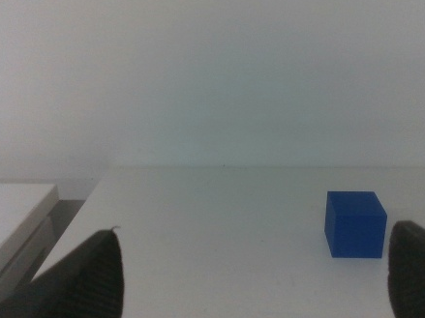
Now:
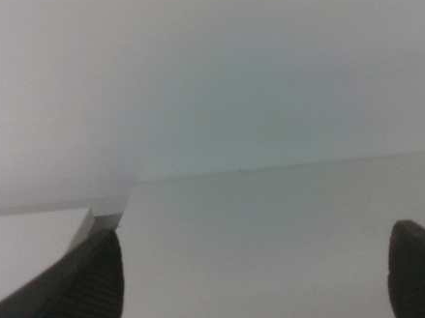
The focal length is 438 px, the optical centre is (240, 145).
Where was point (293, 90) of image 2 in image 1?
[290, 87]
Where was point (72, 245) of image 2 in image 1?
[28, 219]
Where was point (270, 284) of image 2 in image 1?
[244, 277]
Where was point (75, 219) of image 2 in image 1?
[37, 194]
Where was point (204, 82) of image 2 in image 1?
[198, 67]
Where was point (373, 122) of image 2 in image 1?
[368, 132]
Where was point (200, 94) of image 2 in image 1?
[193, 79]
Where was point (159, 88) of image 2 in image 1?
[149, 66]
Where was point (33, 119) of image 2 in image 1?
[10, 83]
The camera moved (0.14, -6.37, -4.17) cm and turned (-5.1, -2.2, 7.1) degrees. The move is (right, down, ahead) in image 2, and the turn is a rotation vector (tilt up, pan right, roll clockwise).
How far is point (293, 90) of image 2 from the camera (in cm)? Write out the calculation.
Match in image 1: (290, 87)
Lens distortion: small
Without the rotation = (290, 87) rotated by (5.1, 2.2, -7.1) degrees = (298, 39)
Shift in y = 39 − 90 = -51 px
Pixels from centre = 39 − 145 = -106 px
Depth = (focal length × move down − pixels from centre × move ahead) ÷ shift = (438 × (-6.37) − (-106) × (-4.17)) ÷ (-51) = (-2790.06 − 442.02) ÷ (-51) = -3232.08 ÷ (-51) = 63.4 cm
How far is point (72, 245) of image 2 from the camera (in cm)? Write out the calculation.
Match in image 1: (28, 219)
Lens distortion: small
Without the rotation = (28, 219) rotated by (5.1, 2.2, -7.1) degrees = (59, 202)
Shift in y = 202 − 245 = -43 px
Pixels from centre = 202 − 145 = 57 px
Depth = (focal length × move down − pixels from centre × move ahead) ÷ shift = (438 × (-6.37) − 57 × (-4.17)) ÷ (-43) = (-2790.06 − (-237.69)) ÷ (-43) = -2552.37 ÷ (-43) = 59.4 cm
